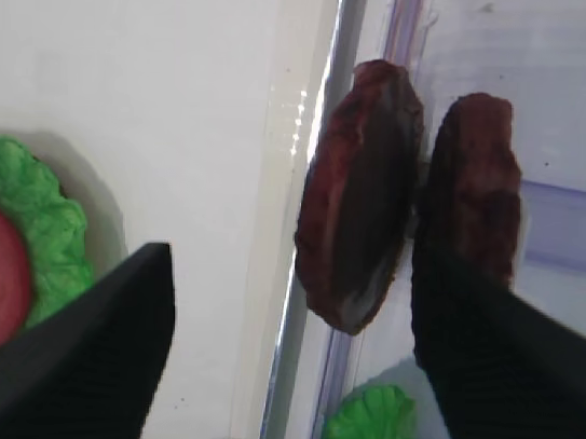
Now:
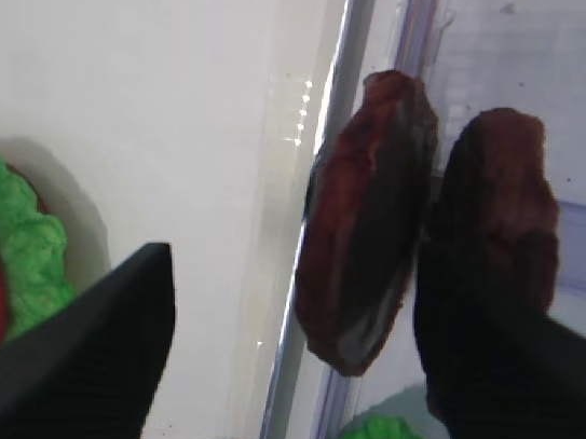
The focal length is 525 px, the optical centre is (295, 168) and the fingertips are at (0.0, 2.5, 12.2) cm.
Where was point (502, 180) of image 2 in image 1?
[473, 150]
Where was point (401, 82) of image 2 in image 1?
[387, 68]
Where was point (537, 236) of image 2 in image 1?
[502, 195]
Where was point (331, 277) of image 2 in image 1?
[326, 234]
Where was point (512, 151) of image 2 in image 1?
[482, 126]
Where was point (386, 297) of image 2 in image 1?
[379, 266]
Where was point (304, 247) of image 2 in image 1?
[302, 210]
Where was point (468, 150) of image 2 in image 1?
[448, 130]
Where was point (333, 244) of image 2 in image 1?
[327, 205]
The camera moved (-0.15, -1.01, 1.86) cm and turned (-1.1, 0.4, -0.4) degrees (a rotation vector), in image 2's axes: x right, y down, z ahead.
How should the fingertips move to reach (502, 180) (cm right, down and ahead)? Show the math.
Same point in image 1: (473, 150)
Lens distortion: small
Corrected for the turn = (473, 150) rotated by (1.1, -0.4, 0.4) degrees = (469, 141)
Parallax in y = 141 - 180 = -39 px
Pixels from centre = 141 - 168 = -27 px
Depth = (focal length * move down - pixels from centre * move ahead) / parallax = (525 * (-1.01) - (-27) * 1.86) / (-39) = (-530.25 - (-50.22)) / (-39) = -480.03 / (-39) = 12.3 cm
Right of the camera = (x - centre x) * depth / focal length = (502 - 295) * 12.3 / 525 = 4.8 cm
Down from the camera = (y - centre y) * depth / focal length = (180 - 168) * 12.3 / 525 = 0.3 cm
Offset = (right, down, depth) - fingertips = (4.8, 0.3, 12.3) - (0.0, 2.5, 12.2) = (4.8, -2.2, 0.1) cm
If I closed now, would that point be between the fingertips? no
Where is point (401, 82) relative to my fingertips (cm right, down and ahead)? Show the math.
Same point in image 1: (387, 68)
Lens distortion: small
Corrected for the turn = (387, 68) rotated by (1.1, -0.4, 0.4) degrees = (384, 58)
Parallax in y = 58 - 82 = -24 px
Pixels from centre = 58 - 168 = -110 px
Depth = (focal length * move down - pixels from centre * move ahead) / parallax = (525 * (-1.01) - (-110) * 1.86) / (-24) = (-530.25 - (-204.6)) / (-24) = -325.65 / (-24) = 13.6 cm
Right of the camera = (x - centre x) * depth / focal length = (401 - 295) * 13.6 / 525 = 2.7 cm
Down from the camera = (y - centre y) * depth / focal length = (82 - 168) * 13.6 / 525 = -2.2 cm
Offset = (right, down, depth) - fingertips = (2.7, -2.2, 13.6) - (0.0, 2.5, 12.2) = (2.7, -4.7, 1.4) cm
If I closed now, would that point be between the fingertips? no
